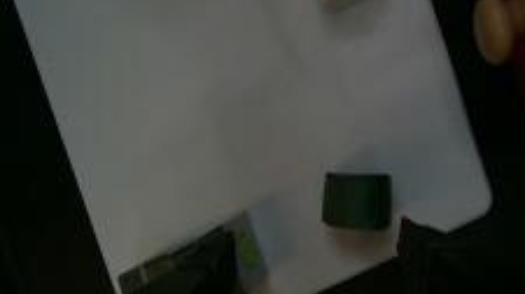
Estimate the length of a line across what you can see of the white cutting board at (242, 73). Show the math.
Actual span: about 26.8 cm
Opposite edges: (62, 134), (429, 12)
Apparent span = sqrt((429 - 62)^2 + (134 - 12)^2) = 387 px
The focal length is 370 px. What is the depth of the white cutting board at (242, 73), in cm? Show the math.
Depth = focal length * actual span / apparent span = 370 * 26.8 / 387 = 25.6 cm
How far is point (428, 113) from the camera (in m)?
0.21
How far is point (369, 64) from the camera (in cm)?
21.9
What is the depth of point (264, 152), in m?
0.24
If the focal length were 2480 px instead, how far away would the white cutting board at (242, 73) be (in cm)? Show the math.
Depth = focal length * actual span / apparent span = 2480 * 26.8 / 387 = 171.7 cm
